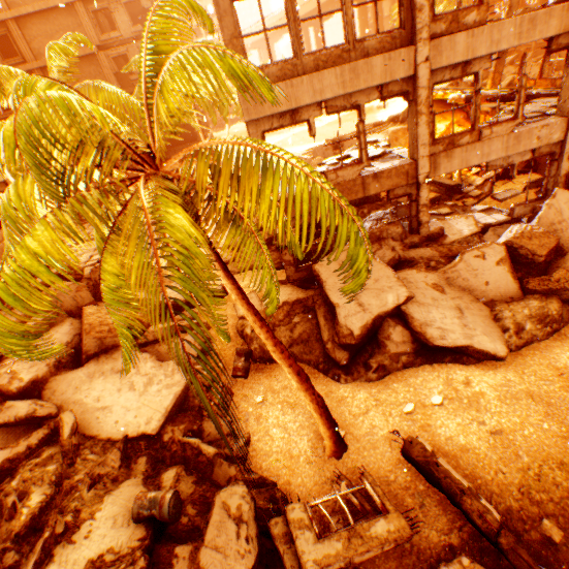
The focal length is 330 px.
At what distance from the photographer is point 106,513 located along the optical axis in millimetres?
6964

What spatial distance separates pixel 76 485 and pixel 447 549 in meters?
7.71

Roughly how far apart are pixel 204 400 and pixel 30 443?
7995 millimetres

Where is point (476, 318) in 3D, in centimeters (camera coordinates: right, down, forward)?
(530, 92, 919)

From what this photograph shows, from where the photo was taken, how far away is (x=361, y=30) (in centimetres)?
5684

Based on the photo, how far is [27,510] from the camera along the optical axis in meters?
6.62

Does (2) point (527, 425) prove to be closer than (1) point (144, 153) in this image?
No

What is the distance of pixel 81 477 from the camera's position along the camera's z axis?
7.74m

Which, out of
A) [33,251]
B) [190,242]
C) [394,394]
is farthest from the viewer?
[394,394]

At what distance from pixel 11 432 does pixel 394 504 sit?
31.7ft

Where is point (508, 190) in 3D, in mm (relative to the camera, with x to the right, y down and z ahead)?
(9610, -4060, 14161)

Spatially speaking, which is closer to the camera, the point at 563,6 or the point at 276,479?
the point at 276,479

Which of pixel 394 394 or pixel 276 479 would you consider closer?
pixel 276 479

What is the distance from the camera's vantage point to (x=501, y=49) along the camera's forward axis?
8.96m

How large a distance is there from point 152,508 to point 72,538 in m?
1.45

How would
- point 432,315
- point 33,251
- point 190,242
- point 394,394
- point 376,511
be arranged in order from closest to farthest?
1. point 190,242
2. point 33,251
3. point 376,511
4. point 394,394
5. point 432,315

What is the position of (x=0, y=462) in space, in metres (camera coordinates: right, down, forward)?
(-6.59, 4.11, 7.72)

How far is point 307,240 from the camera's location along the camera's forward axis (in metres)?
13.0

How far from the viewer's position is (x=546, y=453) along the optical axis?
6.55 meters

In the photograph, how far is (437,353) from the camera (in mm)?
8840

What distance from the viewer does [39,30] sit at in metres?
23.9

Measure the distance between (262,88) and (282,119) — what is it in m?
6.34

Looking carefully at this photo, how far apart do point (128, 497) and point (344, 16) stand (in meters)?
12.5
